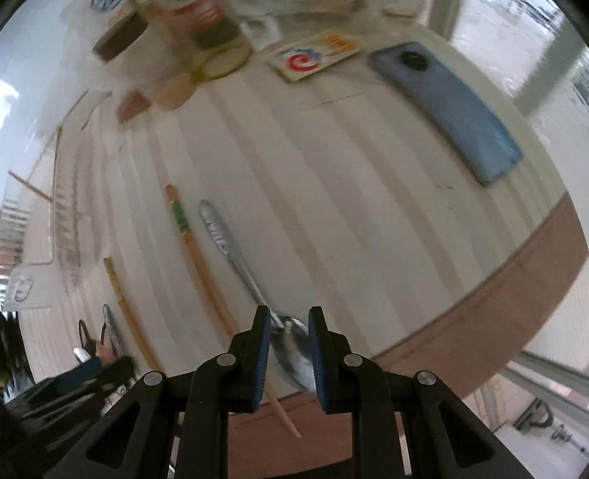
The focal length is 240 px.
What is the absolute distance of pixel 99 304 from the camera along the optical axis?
0.194 m

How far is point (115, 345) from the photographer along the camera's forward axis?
179 millimetres

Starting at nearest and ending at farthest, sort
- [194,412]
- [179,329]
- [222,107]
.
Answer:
[194,412] < [179,329] < [222,107]

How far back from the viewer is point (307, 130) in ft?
0.589

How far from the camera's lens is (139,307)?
7.18 inches

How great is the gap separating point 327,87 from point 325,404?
8.83 inches

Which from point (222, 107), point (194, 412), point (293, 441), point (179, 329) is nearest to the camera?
point (194, 412)

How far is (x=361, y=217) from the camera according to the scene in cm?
16.1

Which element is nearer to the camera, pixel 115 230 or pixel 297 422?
pixel 297 422

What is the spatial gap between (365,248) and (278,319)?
7.5 centimetres

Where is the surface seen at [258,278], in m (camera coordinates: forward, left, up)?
(0.166, 0.025, -0.027)

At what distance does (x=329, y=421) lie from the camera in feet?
0.433

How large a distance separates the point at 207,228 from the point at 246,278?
0.169ft

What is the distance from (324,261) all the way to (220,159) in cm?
12.0

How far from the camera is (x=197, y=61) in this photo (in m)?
0.201

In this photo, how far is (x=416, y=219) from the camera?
150mm

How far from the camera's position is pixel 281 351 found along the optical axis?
5.99 inches

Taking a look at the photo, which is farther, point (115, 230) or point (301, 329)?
point (115, 230)

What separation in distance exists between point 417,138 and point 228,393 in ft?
0.650

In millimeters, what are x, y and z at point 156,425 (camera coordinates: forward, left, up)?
(43, 38, -50)

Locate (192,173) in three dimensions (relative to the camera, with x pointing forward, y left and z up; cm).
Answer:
(19.5, 8.9, 5.9)

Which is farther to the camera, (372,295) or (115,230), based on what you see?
(115,230)

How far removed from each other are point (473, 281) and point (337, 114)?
0.165 meters
